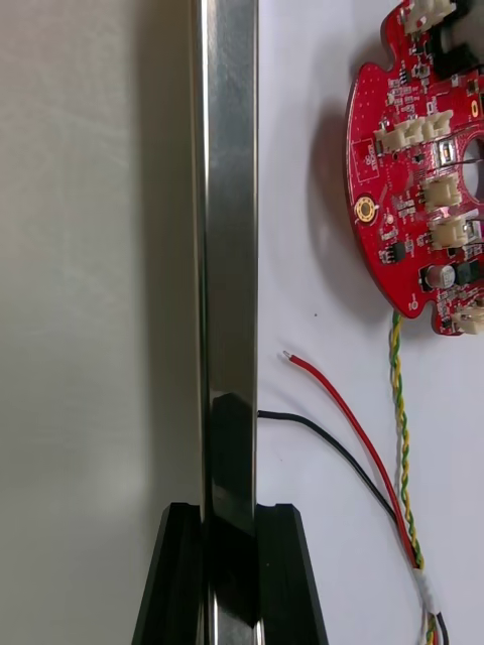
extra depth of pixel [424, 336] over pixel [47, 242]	0.048m
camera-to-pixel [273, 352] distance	0.129m
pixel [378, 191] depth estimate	0.128m
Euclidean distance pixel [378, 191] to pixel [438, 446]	0.105m
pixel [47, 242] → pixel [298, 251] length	0.073m
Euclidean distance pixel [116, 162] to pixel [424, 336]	0.122m
